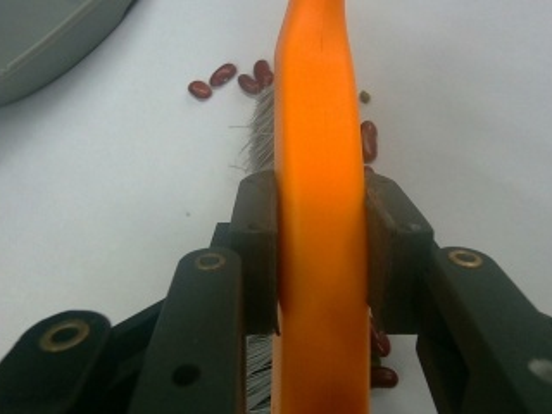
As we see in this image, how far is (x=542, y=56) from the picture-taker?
14.8 cm

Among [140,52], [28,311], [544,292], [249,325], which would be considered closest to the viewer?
[249,325]

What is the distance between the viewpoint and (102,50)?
0.689ft

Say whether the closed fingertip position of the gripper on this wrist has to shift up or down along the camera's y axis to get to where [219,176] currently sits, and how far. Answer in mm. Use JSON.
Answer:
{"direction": "up", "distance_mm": 20}

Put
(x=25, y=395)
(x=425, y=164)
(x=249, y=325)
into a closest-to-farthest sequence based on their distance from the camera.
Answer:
(x=25, y=395)
(x=249, y=325)
(x=425, y=164)

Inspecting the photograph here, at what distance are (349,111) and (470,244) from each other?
81 mm

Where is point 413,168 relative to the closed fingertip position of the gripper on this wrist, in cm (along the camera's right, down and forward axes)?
(4.3, -2.2, 3.7)

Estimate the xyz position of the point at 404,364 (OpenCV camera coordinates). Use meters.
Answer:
(0.045, 0.055, 0.129)

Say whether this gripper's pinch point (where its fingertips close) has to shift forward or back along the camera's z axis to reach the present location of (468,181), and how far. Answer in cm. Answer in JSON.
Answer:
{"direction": "forward", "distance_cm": 3.0}

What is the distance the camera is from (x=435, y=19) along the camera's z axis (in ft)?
0.540

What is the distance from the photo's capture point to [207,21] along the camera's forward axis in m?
0.197

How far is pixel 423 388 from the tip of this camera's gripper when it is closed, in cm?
6.9

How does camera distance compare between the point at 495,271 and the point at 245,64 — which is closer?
the point at 495,271

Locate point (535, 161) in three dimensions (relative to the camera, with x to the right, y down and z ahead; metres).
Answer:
(0.098, -0.017, 0.138)

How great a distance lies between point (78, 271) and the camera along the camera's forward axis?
6.88 inches

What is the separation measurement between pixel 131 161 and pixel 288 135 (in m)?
0.122

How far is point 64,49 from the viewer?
195 millimetres

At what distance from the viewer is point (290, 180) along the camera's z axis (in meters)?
0.088

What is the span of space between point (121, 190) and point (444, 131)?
14.7cm

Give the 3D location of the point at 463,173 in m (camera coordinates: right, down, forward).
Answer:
(0.073, -0.013, 0.143)

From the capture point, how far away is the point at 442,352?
67mm

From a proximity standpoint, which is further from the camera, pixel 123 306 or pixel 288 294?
pixel 123 306

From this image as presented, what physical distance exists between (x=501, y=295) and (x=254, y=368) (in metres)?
0.089

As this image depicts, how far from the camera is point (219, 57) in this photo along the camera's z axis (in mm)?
188

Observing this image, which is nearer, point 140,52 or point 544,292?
point 544,292

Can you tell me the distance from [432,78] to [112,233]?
15.8 centimetres

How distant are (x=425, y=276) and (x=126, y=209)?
0.472ft
